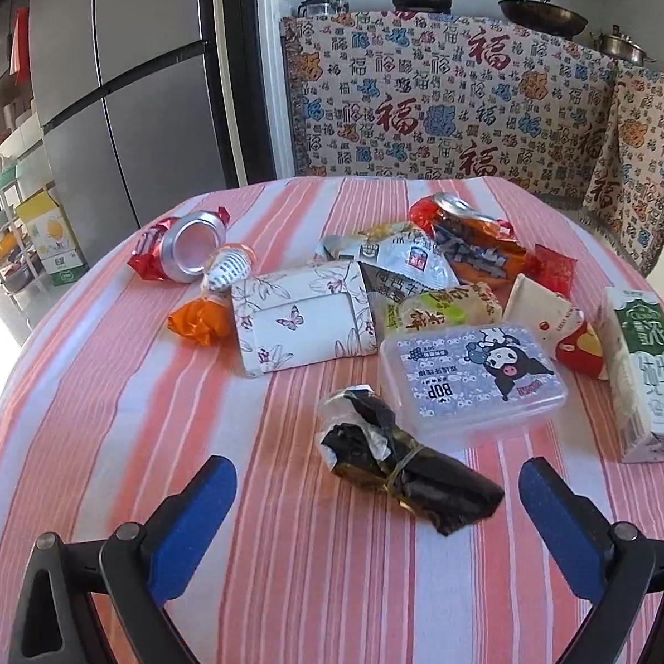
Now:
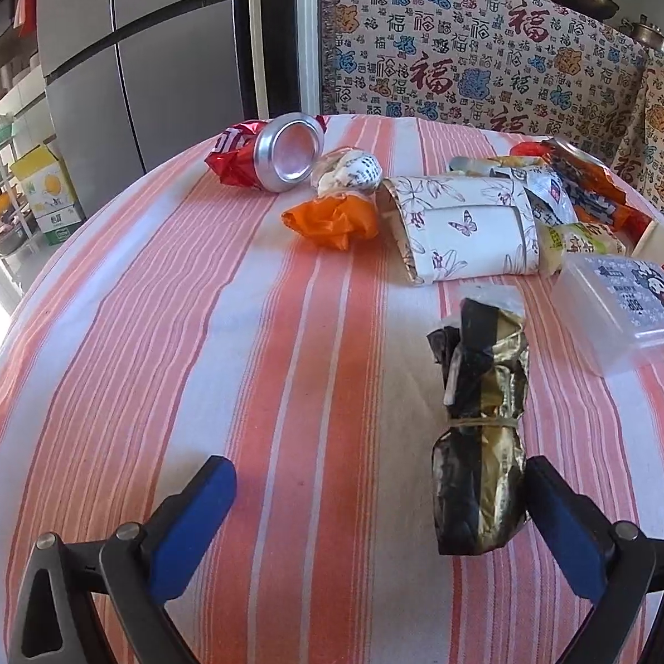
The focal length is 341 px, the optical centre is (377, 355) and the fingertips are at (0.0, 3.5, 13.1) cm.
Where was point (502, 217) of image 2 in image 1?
[332, 304]
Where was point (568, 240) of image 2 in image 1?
[408, 316]
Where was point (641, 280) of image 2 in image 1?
[476, 354]
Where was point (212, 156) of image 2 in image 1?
[132, 259]
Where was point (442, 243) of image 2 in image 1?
[269, 340]
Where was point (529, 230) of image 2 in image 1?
[363, 313]
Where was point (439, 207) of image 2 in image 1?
[267, 307]
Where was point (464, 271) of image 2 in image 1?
[293, 361]
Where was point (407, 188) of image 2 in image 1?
[241, 293]
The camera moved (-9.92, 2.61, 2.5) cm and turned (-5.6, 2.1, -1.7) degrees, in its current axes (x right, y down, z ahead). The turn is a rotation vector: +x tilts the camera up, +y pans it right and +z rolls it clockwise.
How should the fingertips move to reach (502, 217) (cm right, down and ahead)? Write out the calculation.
In image 1: (332, 304)
Lens distortion: too large to triangulate
Depth by eye ≈ 16.4 cm
Right of the camera ≈ 6.7 cm
Down from the camera ≈ -7.5 cm
Offset = (right, down, depth) - fingertips = (6.7, -7.5, 16.4) - (0.0, 3.5, 13.1) = (6.7, -11.0, 3.3) cm
Between the fingers? no
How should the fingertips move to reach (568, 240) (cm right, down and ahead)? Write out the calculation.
In image 1: (408, 316)
Lens distortion: too large to triangulate
Depth by eye ≈ 16.6 cm
Right of the camera ≈ 11.0 cm
Down from the camera ≈ -6.6 cm
Offset = (right, down, depth) - fingertips = (11.0, -6.6, 16.6) - (0.0, 3.5, 13.1) = (11.0, -10.1, 3.5) cm
Between the fingers? no
